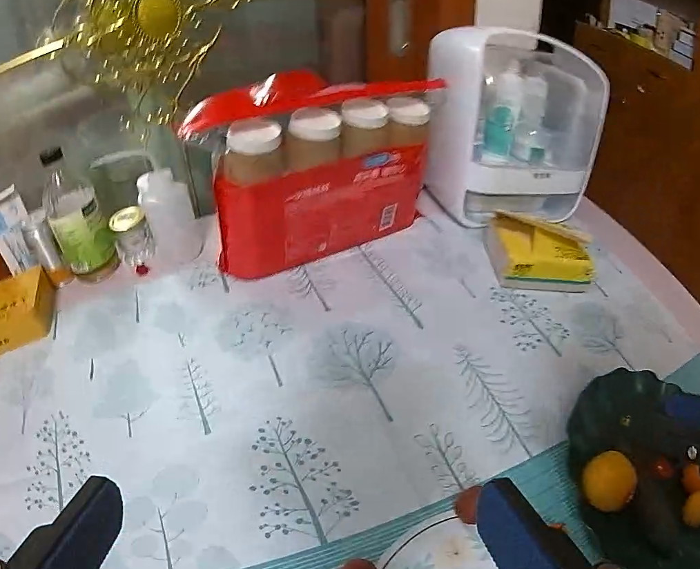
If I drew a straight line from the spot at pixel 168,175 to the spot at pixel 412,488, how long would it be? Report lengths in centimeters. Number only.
44
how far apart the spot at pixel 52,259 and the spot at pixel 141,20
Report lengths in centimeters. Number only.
35
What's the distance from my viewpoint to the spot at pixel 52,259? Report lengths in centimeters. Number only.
47
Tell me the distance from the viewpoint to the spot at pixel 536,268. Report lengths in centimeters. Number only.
50
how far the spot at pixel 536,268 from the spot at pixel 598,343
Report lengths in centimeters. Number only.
12
